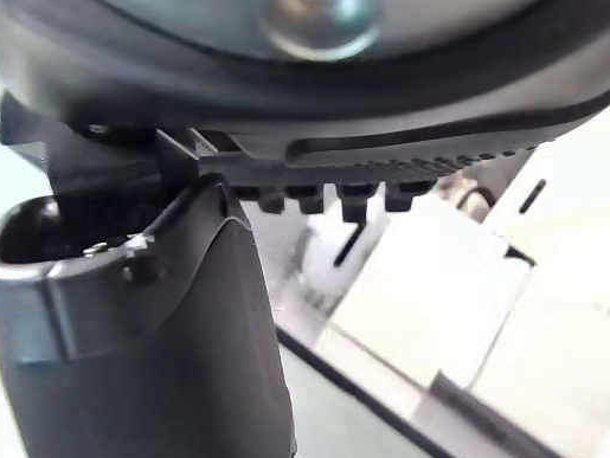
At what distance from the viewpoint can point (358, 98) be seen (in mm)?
60

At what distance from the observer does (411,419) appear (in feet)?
0.807

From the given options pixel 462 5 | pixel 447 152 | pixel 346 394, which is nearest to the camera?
pixel 462 5

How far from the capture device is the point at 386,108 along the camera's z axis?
0.061 metres

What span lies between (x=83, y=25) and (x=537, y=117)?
78 mm

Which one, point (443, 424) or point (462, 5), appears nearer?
point (462, 5)

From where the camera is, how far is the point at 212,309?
0.223 ft

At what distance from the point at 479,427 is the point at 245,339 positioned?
0.275m

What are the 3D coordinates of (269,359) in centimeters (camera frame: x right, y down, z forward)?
(-0.9, 3.2, 8.9)

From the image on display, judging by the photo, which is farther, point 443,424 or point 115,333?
point 443,424

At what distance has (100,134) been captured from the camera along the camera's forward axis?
65 millimetres

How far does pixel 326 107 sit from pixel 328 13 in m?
0.014

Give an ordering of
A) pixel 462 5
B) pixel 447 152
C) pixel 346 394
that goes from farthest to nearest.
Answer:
1. pixel 346 394
2. pixel 447 152
3. pixel 462 5

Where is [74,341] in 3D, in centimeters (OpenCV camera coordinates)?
(-3.4, 1.6, 5.2)

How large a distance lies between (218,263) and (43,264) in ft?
0.096

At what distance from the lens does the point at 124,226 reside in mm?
68

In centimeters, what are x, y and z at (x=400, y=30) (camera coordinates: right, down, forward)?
(1.5, -3.1, 5.5)

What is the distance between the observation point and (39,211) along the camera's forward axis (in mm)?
66

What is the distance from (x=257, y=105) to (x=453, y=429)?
0.929ft

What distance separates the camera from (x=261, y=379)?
0.274ft

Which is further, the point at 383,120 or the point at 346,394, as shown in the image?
the point at 346,394

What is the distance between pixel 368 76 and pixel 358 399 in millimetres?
220

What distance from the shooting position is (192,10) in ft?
0.167
